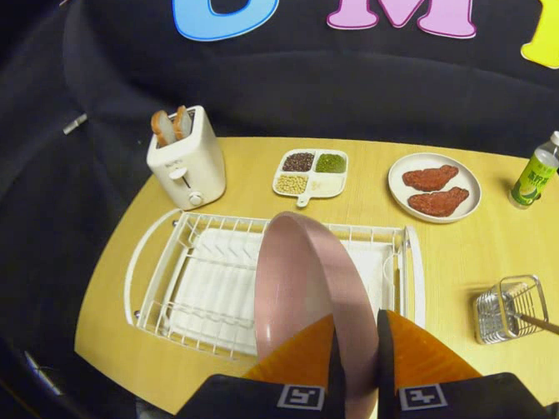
| nearer the camera, the white toaster at column 189, row 163 or the pink plate at column 301, row 280 | pink plate |
| nearer the camera, the point at column 187, row 180 or the wooden table at column 493, row 247 | wooden table at column 493, row 247 |
| nearer the camera, the point at column 535, row 342 or the green-labelled bottle at column 536, row 173 | point at column 535, row 342 |
| nearer the camera, the point at column 253, row 147 or the point at column 370, row 77 | point at column 370, row 77 |
| nearer the camera, the point at column 288, row 17 or the point at column 299, row 102 | point at column 288, row 17 |
| the point at column 317, row 149 z distance from camera (mm) | 631 |
| distance from the pink plate at column 301, row 280 to the white toaster at column 189, row 163 (mm) | 361 |
| line length the point at column 535, row 342 to the wooden table at column 493, row 247 (mm) | 224 |
